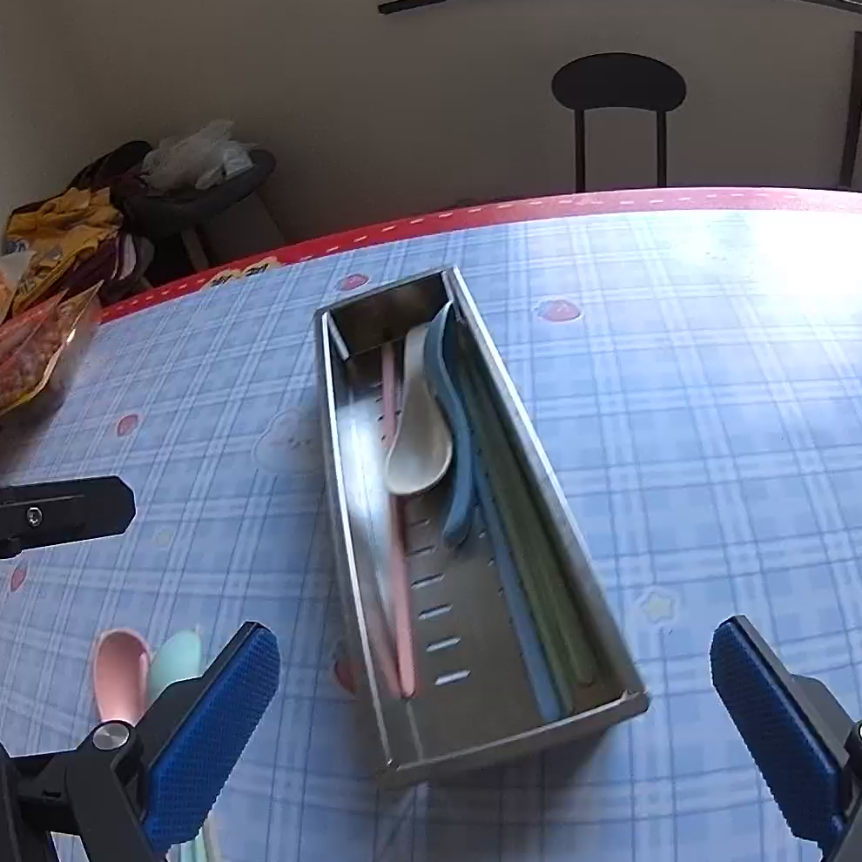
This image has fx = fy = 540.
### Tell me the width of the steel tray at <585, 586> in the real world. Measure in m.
My estimate is 0.097 meters.

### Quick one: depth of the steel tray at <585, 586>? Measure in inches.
Depth: 7.5 inches.

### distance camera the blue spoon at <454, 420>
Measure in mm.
Roughly 278 millimeters from the viewpoint.

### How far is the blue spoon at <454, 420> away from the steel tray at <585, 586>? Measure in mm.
They're about 123 millimeters apart.

